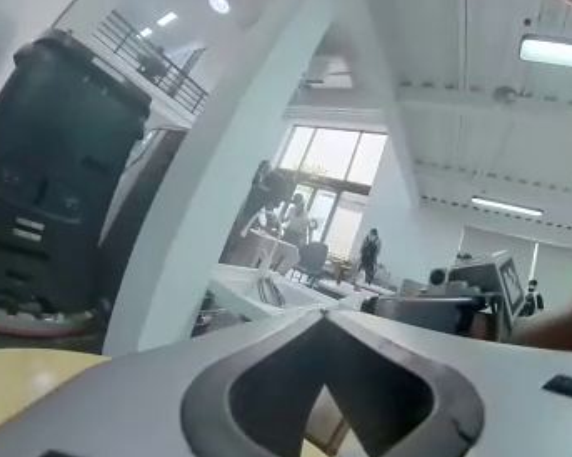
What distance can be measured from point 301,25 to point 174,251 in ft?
2.99

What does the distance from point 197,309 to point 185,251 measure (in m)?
0.22

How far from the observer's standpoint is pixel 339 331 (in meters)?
0.09

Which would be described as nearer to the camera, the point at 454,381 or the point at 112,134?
the point at 454,381

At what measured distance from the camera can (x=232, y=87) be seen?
751mm

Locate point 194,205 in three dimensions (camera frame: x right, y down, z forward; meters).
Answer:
(-0.264, -0.060, 0.714)

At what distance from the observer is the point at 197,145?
748 millimetres

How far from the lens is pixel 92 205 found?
74.3 centimetres

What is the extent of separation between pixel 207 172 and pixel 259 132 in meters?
0.23

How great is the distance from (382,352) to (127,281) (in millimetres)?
879

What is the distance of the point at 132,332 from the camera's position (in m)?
0.71

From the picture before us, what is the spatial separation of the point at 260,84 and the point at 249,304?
695mm

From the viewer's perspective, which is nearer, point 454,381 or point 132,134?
point 454,381

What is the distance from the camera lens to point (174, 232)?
699mm

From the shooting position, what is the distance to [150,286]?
0.70 meters

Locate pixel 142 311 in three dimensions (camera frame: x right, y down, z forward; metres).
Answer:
(-0.416, 0.248, 0.699)

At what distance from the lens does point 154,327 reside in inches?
28.29

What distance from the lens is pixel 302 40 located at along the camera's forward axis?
801 millimetres

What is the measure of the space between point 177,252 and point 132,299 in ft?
0.72

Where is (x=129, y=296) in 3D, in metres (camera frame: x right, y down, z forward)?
(-0.486, 0.220, 0.741)
